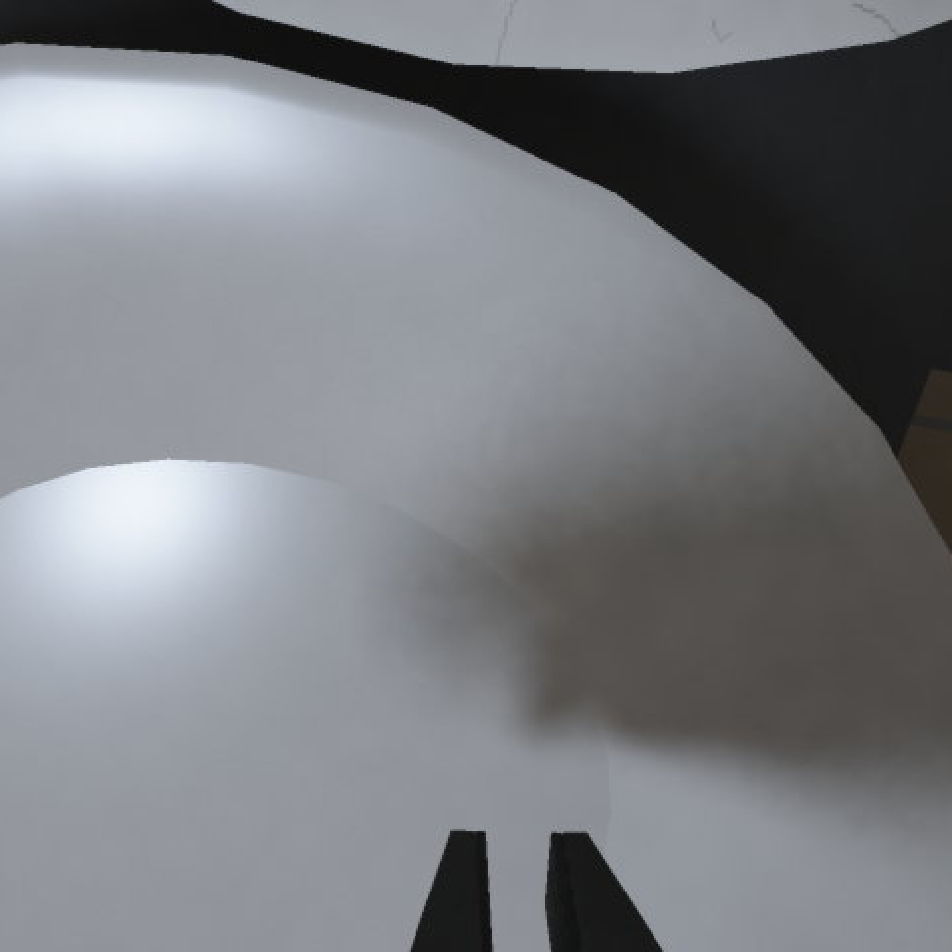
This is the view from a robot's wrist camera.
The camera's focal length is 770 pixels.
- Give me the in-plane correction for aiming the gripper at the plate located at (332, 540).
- Left: 0.026 m / up: 0.035 m.
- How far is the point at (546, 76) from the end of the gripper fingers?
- 0.100 m.
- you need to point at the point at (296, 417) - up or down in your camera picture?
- Up.
